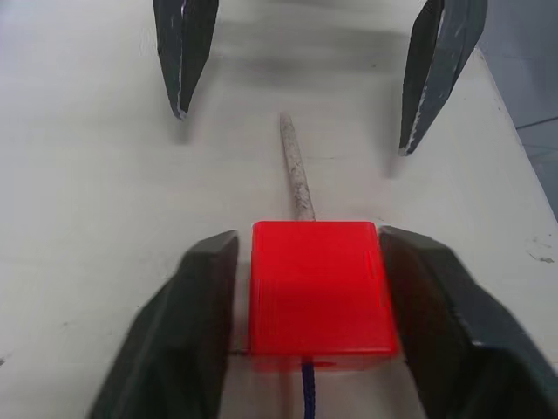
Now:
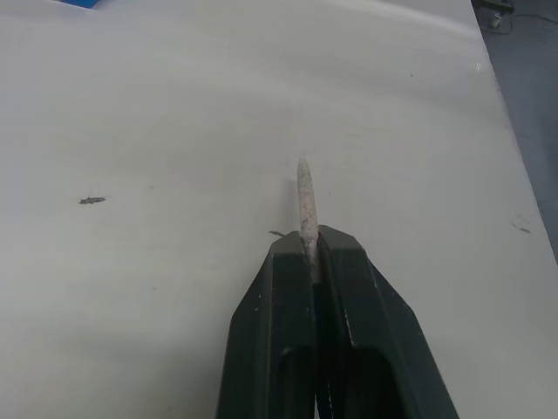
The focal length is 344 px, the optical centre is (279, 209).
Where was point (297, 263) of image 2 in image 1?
on the gripper
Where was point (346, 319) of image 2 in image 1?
on the gripper
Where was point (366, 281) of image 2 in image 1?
on the gripper
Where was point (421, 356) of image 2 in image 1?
on the gripper
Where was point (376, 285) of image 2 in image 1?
on the gripper
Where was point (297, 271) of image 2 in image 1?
on the gripper
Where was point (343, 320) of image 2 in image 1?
on the gripper
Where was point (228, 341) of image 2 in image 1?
on the gripper
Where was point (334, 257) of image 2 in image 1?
on the gripper
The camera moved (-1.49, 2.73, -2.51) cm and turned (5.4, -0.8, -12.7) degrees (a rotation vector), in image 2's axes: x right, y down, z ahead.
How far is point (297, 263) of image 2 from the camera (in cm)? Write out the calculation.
Match in image 1: it moves with the camera, so can't triangulate
Estimated depth ≈ 7.2 cm
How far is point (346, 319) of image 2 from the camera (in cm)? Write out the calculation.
Match in image 1: it moves with the camera, so can't triangulate
Estimated depth ≈ 5.9 cm
